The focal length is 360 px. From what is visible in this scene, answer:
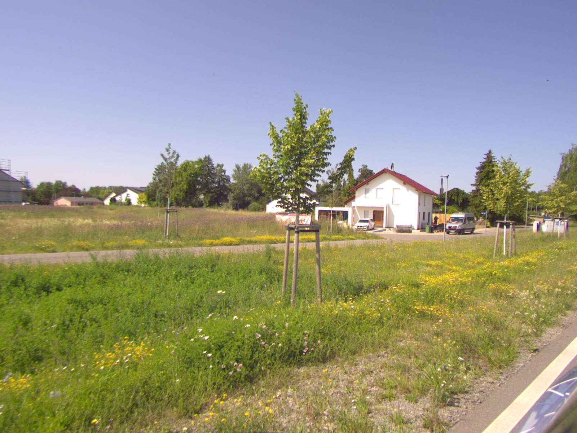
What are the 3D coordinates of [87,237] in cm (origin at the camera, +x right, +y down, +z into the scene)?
(-942, 97, 1639)

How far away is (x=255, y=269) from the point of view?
998 cm

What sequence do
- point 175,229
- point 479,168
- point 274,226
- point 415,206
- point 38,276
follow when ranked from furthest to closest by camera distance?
point 479,168
point 415,206
point 274,226
point 175,229
point 38,276

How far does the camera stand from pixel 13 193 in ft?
230

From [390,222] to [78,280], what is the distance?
47.6m

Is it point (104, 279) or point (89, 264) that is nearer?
point (104, 279)

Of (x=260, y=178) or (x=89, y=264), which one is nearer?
(x=260, y=178)

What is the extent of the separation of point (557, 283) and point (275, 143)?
6.35 metres

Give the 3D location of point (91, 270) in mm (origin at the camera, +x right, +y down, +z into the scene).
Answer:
(-4998, 1319, 8853)

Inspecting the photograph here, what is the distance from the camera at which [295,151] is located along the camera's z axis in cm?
647

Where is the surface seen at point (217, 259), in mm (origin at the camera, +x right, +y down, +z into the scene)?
(-2501, 1456, 12599)

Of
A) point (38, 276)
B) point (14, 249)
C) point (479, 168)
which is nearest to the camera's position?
point (38, 276)

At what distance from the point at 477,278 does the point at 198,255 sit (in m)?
8.63

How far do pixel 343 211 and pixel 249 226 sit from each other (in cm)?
3099

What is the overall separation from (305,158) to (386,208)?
152 feet

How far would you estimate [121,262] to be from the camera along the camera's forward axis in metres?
9.94

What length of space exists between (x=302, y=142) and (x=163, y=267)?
19.2 ft

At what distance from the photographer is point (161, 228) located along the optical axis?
22959mm

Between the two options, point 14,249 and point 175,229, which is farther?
point 175,229

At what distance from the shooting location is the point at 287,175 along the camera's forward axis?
7.02m

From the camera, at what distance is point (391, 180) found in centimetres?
5154

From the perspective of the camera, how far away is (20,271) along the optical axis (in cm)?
786

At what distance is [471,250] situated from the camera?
19285 mm
